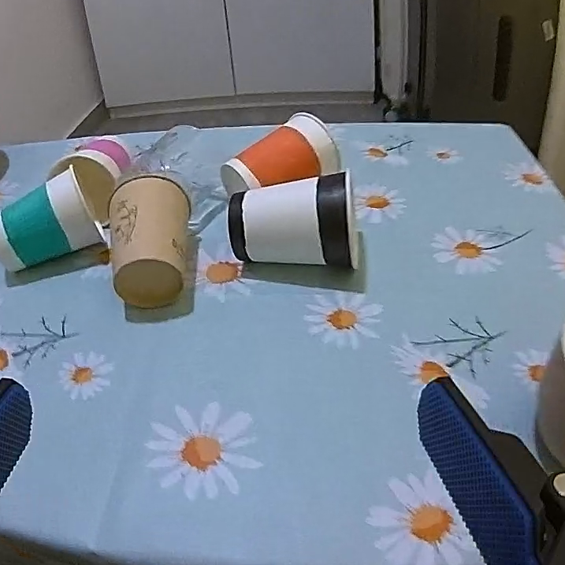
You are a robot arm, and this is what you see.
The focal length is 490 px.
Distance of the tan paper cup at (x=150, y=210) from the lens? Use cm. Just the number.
35.6
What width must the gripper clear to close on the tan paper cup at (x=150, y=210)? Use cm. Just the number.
5.6
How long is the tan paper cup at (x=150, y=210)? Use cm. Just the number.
10.5
